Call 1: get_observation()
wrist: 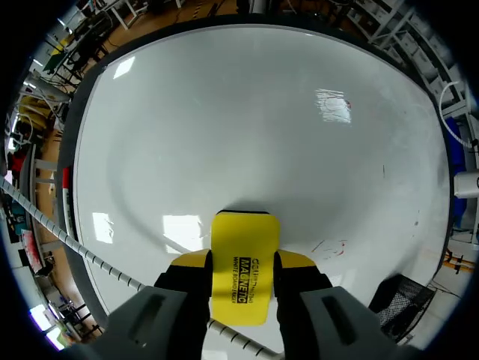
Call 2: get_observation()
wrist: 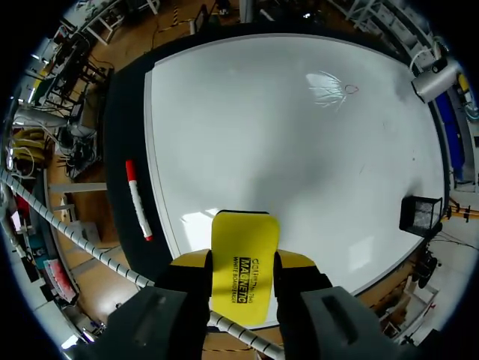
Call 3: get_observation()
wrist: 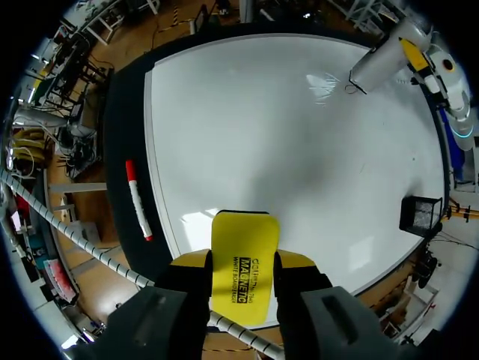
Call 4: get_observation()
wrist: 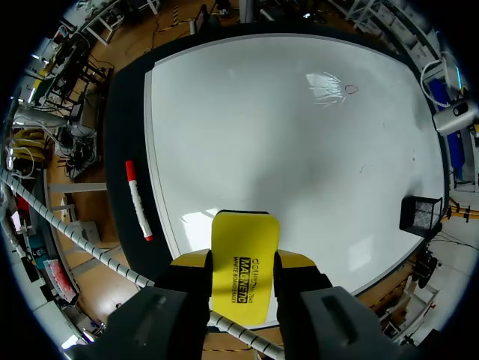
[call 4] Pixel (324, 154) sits 21.6 cm from the camera.
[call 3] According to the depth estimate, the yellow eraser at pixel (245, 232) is 10.2 cm from the camera.
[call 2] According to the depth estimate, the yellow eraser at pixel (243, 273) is 9.8 cm from the camera.
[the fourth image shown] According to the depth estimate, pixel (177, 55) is 22.3 cm from the camera.
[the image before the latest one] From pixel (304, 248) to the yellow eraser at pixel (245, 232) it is 16.5 cm.
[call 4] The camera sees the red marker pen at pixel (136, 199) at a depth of 22.2 cm.
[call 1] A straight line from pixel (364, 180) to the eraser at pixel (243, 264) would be 15.3 cm long.
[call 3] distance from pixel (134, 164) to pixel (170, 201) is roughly 10.1 cm
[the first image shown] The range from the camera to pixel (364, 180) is 13.7 cm.
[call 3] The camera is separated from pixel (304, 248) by 21.9 cm.
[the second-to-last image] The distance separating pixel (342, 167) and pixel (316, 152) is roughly 5.3 cm.
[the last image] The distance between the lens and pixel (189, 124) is 22.3 cm.
